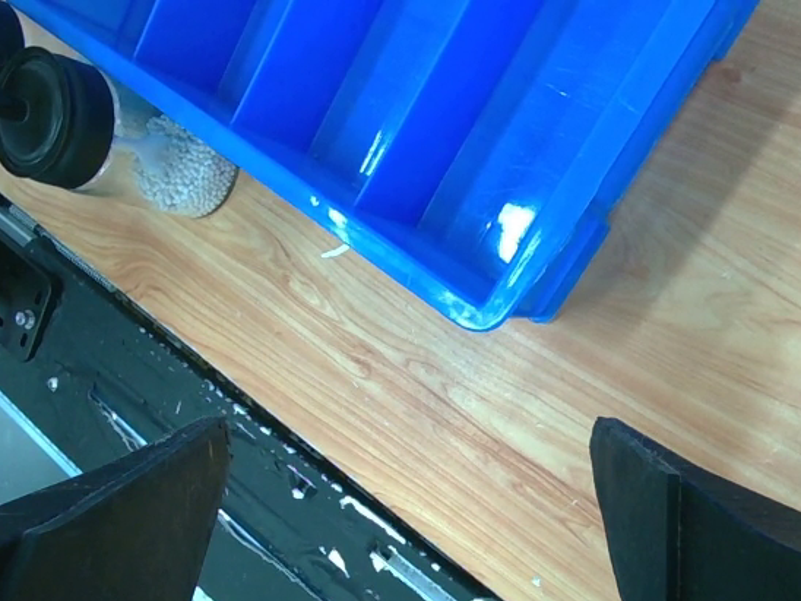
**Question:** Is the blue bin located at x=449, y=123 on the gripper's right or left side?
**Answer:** From what I can see, right.

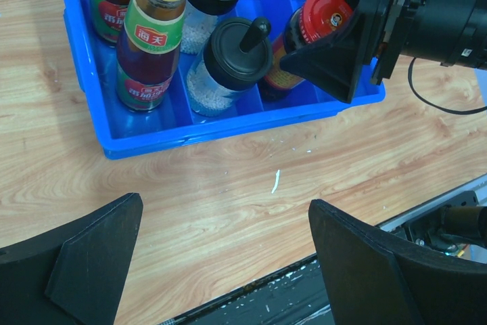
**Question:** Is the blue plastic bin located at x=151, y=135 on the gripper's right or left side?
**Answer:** From what I can see, left.

